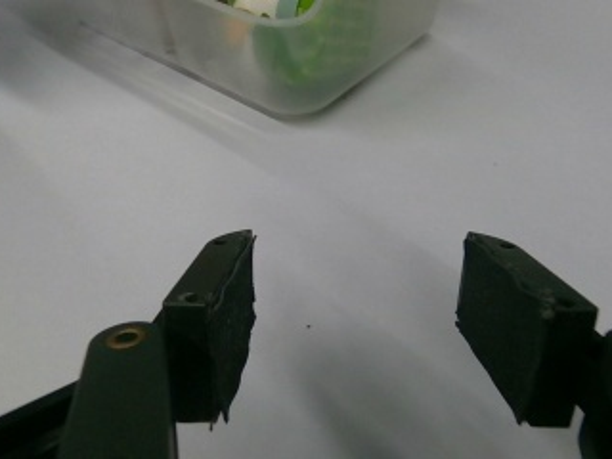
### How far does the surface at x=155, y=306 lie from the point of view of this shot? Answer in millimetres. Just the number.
139

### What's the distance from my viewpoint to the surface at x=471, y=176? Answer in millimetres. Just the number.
169

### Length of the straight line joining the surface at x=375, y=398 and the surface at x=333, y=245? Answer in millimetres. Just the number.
55

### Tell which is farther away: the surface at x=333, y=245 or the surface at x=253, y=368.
surface at x=333, y=245

